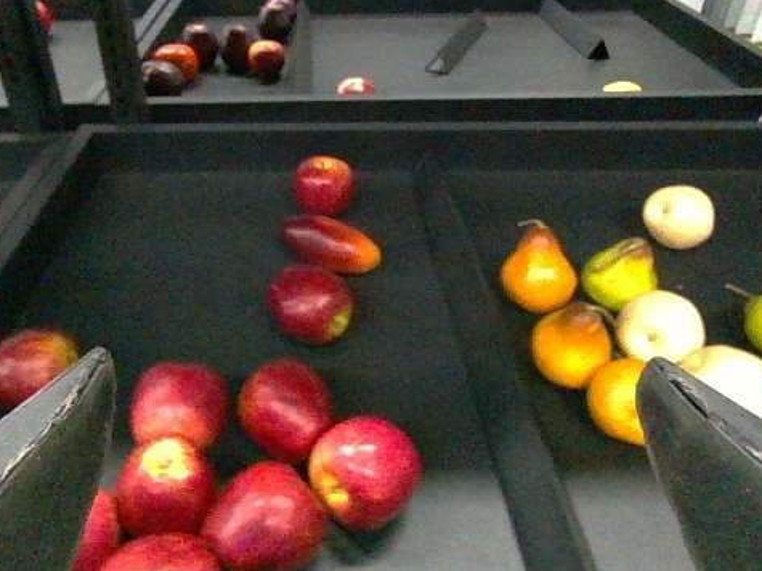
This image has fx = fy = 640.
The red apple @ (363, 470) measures 3.3 in across.
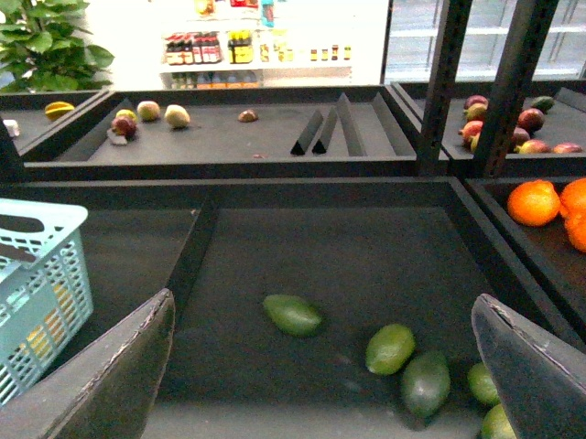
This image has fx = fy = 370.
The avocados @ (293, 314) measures 2.4 in across.
